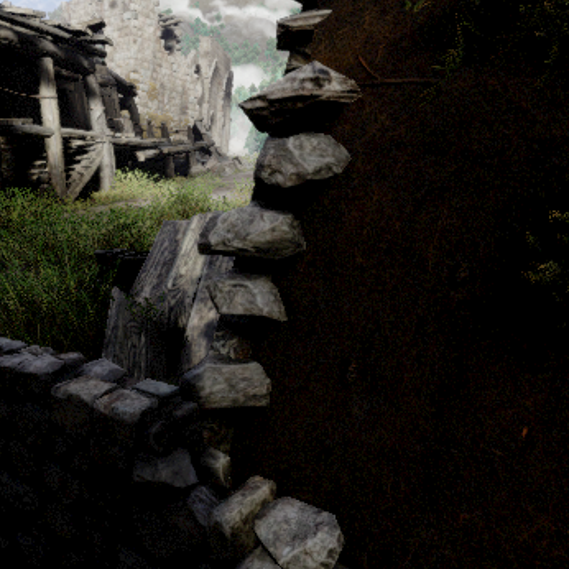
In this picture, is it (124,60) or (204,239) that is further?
(124,60)

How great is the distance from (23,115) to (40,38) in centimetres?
322

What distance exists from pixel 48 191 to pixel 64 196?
467mm

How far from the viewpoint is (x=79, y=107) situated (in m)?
17.3

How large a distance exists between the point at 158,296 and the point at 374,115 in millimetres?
3363

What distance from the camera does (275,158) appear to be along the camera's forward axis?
71.3 inches

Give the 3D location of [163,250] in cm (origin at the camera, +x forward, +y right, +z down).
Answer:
(549, -129, -36)

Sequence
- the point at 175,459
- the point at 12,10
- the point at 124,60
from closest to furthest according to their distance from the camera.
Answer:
the point at 175,459
the point at 12,10
the point at 124,60

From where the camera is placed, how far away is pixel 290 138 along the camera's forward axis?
1853mm

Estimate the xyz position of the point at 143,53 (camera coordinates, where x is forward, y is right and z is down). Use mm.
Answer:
(26575, -7683, -12613)

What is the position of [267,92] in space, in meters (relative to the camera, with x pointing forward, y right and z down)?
(1.83, -0.06, -0.69)

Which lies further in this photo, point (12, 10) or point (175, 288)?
point (12, 10)

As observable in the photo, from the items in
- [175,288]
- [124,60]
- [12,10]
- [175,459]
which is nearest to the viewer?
[175,459]

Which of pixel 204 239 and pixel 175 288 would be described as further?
pixel 175 288

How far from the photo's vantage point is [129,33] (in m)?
25.7

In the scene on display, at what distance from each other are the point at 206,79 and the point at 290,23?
3598 centimetres

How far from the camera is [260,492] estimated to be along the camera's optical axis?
1739 millimetres

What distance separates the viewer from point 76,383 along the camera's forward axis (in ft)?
6.45

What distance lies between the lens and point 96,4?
26.6 metres

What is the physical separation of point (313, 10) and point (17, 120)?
1085 cm

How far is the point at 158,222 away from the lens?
9562 mm

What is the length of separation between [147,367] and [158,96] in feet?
90.9

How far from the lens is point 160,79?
28.0 meters
